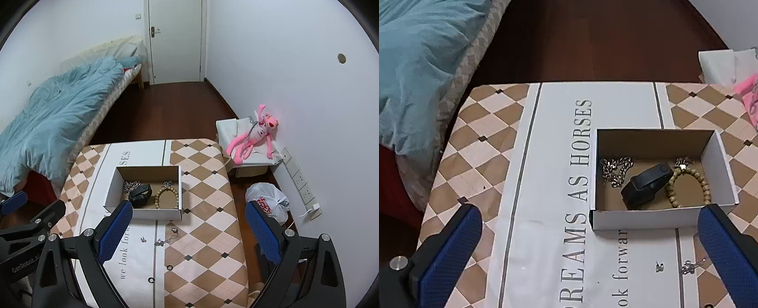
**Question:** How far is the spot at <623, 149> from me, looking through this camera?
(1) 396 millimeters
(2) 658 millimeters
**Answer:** (1)

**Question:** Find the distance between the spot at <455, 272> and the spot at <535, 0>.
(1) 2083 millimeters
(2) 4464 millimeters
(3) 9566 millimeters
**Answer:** (1)

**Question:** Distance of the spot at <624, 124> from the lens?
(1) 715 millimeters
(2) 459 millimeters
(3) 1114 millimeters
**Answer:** (2)

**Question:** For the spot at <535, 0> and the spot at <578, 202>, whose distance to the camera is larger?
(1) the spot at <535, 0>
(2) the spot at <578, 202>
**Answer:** (1)

